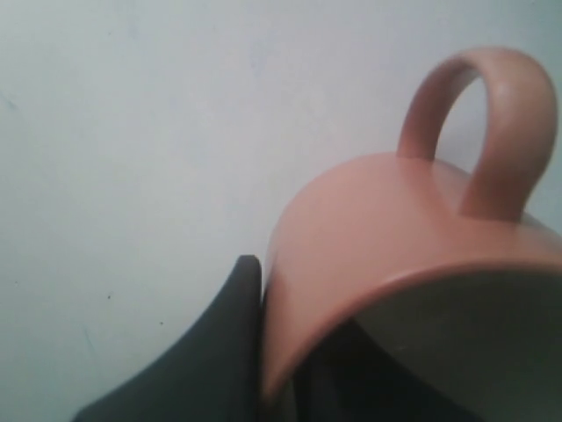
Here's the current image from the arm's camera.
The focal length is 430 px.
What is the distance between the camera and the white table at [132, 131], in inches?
Roughly 6.9in.

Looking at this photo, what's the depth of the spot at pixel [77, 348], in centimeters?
18.9cm.

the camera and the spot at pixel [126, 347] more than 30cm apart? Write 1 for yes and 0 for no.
0

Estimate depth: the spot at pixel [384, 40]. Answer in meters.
About 0.167m.

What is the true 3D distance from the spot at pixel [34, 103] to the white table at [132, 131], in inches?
I'd say 1.6in.

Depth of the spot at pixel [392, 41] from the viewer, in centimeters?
Maybe 16.7cm.

